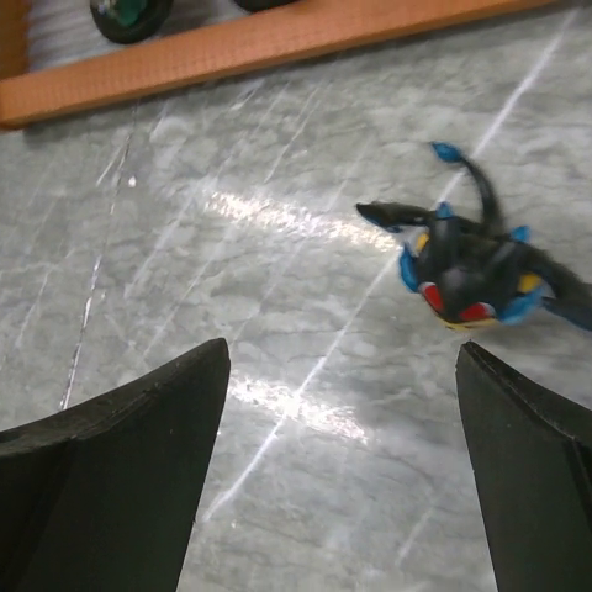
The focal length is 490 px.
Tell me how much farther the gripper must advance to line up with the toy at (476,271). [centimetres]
1.6
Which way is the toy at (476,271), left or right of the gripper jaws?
right
